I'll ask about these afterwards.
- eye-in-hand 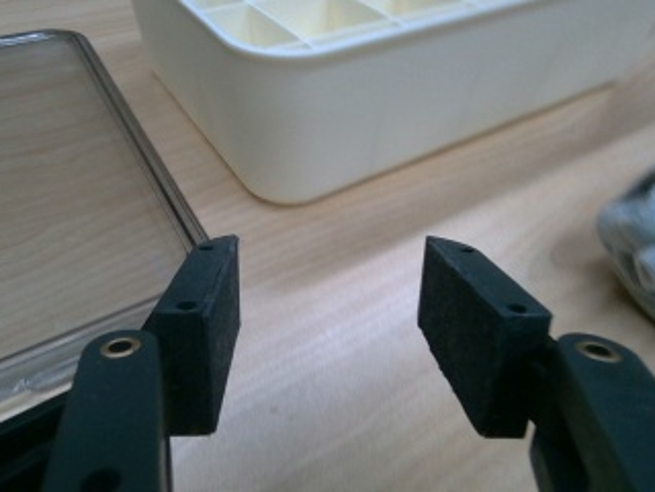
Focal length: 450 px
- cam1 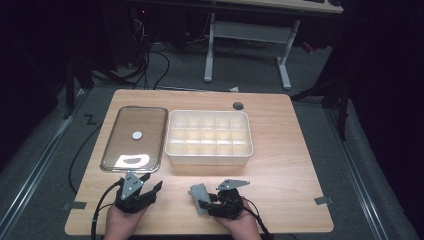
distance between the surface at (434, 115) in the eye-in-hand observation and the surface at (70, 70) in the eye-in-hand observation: 24cm.
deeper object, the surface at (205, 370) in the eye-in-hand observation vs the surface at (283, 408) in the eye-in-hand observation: The surface at (283, 408) in the eye-in-hand observation.
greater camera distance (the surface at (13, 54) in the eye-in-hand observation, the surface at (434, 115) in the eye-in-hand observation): The surface at (13, 54) in the eye-in-hand observation.
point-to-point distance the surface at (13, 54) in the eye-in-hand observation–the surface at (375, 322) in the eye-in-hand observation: 32cm.
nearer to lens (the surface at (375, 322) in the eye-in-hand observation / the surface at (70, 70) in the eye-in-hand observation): The surface at (375, 322) in the eye-in-hand observation.
